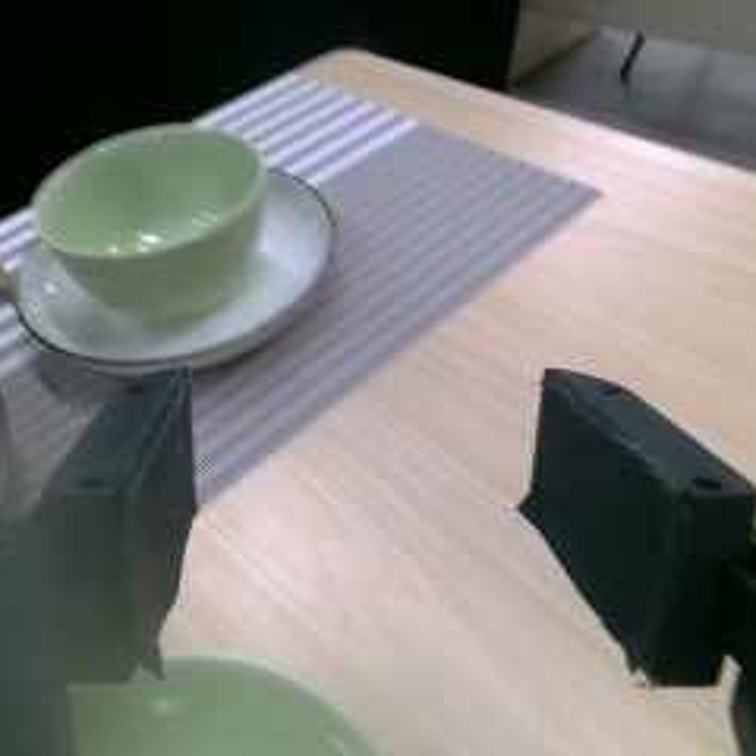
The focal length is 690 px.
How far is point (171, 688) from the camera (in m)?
0.174
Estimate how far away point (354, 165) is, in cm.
47.5
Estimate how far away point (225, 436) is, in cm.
32.7
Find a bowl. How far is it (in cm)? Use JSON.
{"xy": [149, 203], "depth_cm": 40.6}
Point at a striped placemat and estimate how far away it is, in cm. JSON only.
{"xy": [442, 209], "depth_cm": 42.7}
